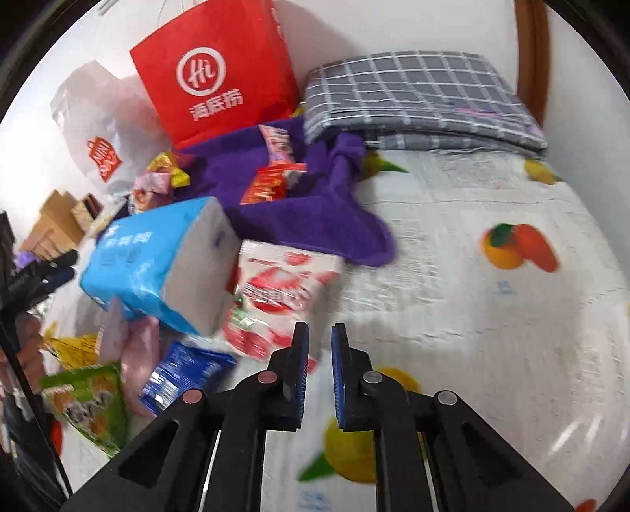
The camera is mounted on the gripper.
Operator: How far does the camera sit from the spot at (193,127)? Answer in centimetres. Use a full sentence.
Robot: The estimated depth of the spot at (193,127) from the camera is 31.4 centimetres.
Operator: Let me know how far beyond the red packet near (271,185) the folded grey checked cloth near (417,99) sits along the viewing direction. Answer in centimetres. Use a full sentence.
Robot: The front-to-back separation from the red packet near (271,185) back to the folded grey checked cloth near (417,99) is 3.8 centimetres.
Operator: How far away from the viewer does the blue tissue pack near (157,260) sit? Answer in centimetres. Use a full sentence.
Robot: Relative to the camera, the blue tissue pack near (157,260) sits at a depth of 12.2 centimetres.
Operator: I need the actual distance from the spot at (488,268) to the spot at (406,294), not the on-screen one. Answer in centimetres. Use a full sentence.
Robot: The distance of the spot at (488,268) from the spot at (406,294) is about 6.5 centimetres.
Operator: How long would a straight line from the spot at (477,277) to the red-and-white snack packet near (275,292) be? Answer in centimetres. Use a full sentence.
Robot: The spot at (477,277) and the red-and-white snack packet near (275,292) are 12.9 centimetres apart.
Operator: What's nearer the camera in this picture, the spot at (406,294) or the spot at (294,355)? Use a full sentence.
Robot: Comparing the spot at (406,294) and the spot at (294,355), the smaller distance from the camera belongs to the spot at (294,355).
